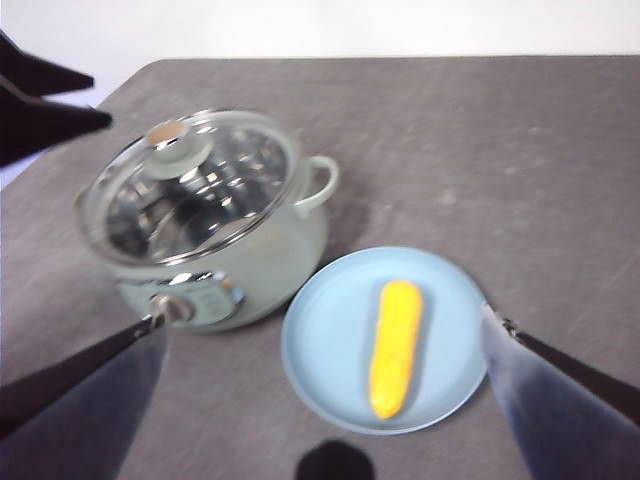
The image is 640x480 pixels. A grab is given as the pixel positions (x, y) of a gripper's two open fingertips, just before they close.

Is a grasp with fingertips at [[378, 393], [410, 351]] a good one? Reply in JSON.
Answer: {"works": false, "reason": "too_narrow"}

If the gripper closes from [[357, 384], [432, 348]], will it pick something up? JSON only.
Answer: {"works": true}

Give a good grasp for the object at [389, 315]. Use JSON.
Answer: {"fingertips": [[368, 350], [427, 355]]}

